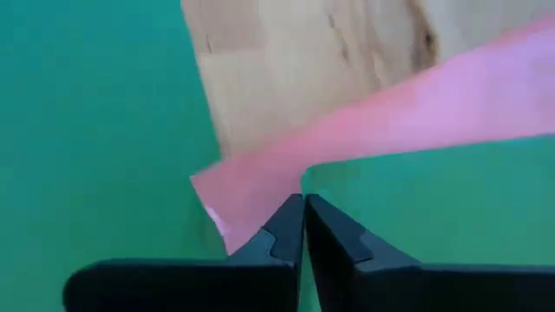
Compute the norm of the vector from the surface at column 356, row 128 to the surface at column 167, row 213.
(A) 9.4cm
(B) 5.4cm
A
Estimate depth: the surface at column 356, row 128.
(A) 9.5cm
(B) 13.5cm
B
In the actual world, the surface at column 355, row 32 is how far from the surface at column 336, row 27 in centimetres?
1.0cm
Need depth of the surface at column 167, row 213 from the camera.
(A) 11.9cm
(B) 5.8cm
A
